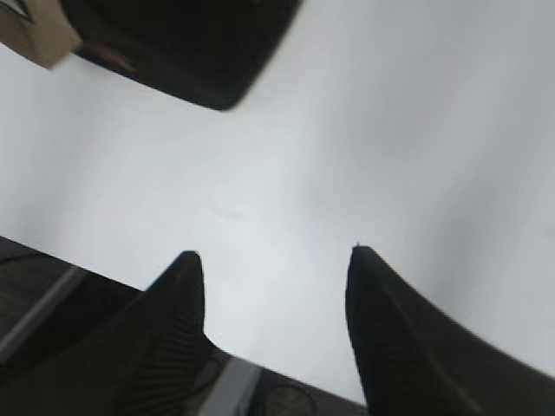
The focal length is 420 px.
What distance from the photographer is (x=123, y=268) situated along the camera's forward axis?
1.146 ft

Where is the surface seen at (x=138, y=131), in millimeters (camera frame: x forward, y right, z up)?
(338, -112, 48)

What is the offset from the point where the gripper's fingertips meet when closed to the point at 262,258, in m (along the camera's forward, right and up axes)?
(0.211, -0.012, -0.027)

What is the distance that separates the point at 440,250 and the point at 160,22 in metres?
0.252

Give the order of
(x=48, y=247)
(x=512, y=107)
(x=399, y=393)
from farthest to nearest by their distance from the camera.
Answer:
1. (x=48, y=247)
2. (x=512, y=107)
3. (x=399, y=393)

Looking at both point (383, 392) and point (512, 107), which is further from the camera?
point (512, 107)

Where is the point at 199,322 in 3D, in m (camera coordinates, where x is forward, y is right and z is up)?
(0.115, -0.022, -0.035)

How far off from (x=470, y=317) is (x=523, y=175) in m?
0.109

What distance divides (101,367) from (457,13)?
1.025 ft

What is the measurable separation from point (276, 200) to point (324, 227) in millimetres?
42

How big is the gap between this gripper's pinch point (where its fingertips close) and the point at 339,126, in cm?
21.2

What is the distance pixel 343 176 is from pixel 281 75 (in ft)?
0.290

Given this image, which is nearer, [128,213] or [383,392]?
[383,392]

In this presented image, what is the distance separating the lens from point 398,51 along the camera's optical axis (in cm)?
30.4

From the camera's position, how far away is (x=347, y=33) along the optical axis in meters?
0.307

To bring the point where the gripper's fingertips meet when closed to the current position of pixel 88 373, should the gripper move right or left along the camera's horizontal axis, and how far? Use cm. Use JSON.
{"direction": "left", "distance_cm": 2.7}

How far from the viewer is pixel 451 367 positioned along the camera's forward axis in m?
0.067

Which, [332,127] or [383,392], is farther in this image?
[332,127]

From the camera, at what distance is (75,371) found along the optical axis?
6.5 centimetres

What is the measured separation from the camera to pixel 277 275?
332 mm

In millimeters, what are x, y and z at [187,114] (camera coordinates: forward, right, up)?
(330, -71, 60)

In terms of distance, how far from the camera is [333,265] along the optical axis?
0.326m

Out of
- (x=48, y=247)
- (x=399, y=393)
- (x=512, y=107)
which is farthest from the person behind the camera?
(x=48, y=247)

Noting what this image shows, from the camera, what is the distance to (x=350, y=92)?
1.021 feet

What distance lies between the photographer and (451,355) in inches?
2.79

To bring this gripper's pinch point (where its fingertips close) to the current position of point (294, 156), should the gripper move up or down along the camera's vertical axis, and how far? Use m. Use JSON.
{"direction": "up", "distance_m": 0.053}

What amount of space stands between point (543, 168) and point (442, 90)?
0.288 ft
